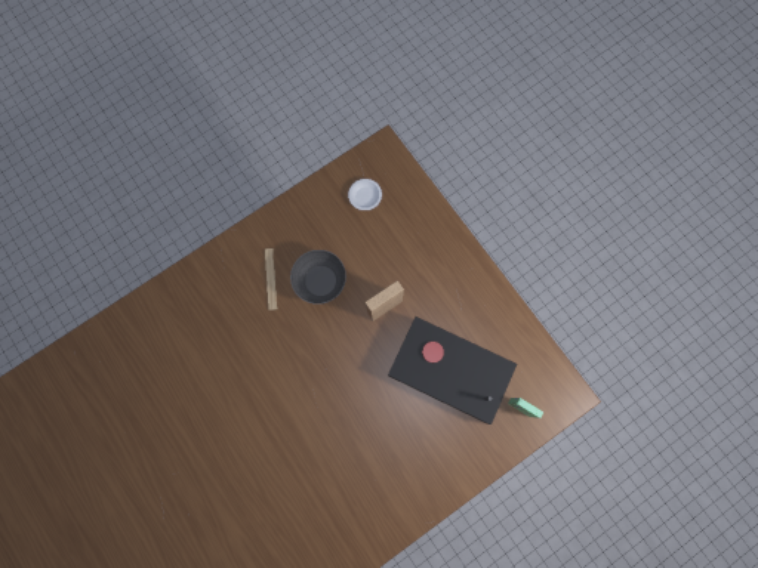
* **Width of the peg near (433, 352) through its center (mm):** 38
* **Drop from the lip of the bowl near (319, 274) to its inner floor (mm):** 40
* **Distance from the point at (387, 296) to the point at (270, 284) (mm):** 267
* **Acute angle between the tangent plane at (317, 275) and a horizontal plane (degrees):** 2
